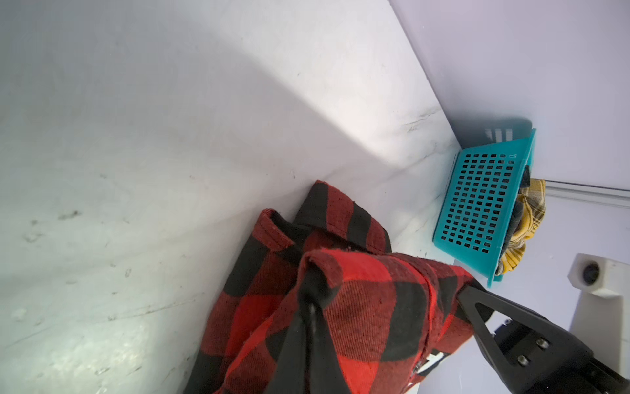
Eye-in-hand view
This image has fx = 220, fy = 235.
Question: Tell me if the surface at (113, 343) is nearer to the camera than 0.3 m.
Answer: yes

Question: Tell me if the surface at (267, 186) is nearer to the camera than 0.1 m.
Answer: no

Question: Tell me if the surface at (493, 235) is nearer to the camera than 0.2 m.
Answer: no

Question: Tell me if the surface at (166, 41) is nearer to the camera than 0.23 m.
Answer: yes

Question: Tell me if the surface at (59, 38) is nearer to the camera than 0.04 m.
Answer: no

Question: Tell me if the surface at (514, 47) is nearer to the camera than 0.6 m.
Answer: yes

